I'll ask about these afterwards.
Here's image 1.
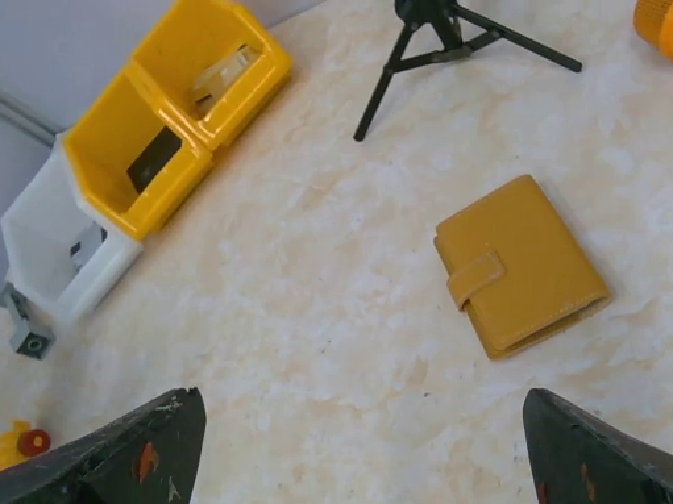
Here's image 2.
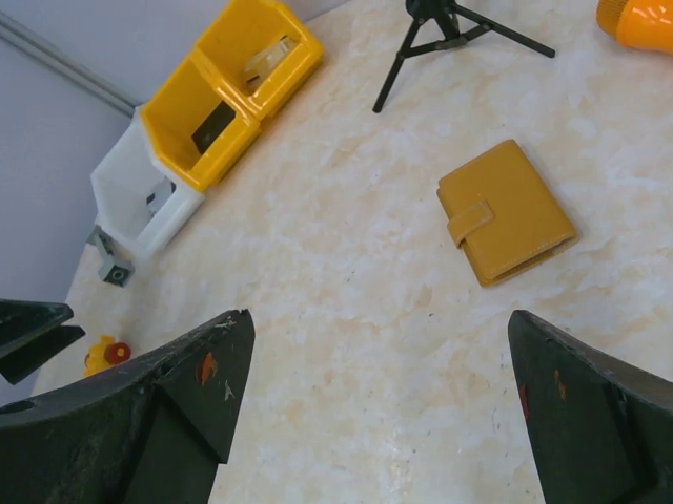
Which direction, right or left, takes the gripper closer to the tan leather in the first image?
Right

